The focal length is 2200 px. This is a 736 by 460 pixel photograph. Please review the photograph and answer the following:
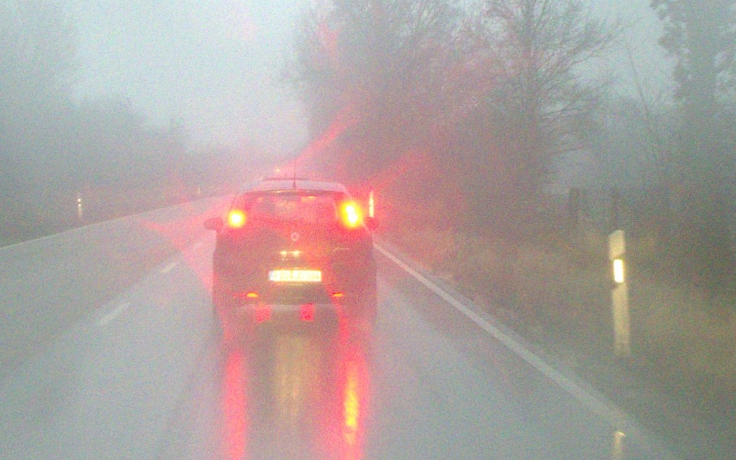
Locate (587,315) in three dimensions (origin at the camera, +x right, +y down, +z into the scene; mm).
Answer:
(1842, 711, 18537)

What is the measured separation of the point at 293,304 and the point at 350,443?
1.45 meters

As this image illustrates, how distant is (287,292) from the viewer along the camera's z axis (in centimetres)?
2115

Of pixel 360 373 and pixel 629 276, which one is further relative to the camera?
pixel 360 373

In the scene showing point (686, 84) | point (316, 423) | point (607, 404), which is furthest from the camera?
point (686, 84)

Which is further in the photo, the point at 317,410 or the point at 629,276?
the point at 317,410

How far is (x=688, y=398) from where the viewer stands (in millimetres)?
15884

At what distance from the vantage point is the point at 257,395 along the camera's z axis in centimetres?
2132

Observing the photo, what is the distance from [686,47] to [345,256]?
29.9 ft

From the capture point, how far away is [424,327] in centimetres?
2120

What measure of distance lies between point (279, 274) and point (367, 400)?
1.47 m

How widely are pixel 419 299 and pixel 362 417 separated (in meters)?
1.27

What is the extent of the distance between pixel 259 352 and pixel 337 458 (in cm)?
126

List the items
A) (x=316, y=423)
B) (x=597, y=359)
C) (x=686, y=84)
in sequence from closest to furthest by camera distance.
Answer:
(x=597, y=359)
(x=316, y=423)
(x=686, y=84)

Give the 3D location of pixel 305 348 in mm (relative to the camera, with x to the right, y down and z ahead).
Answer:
(-598, 1128, 21170)

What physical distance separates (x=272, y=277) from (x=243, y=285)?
11.6 inches

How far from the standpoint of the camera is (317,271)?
833 inches

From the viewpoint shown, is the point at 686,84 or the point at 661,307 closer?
the point at 661,307

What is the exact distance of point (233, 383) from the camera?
2117 cm

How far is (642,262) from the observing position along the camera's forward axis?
18.5 metres

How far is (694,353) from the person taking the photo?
18478 millimetres

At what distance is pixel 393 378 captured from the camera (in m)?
21.2

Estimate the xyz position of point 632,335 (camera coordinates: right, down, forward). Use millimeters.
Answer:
(2203, 874, 18407)
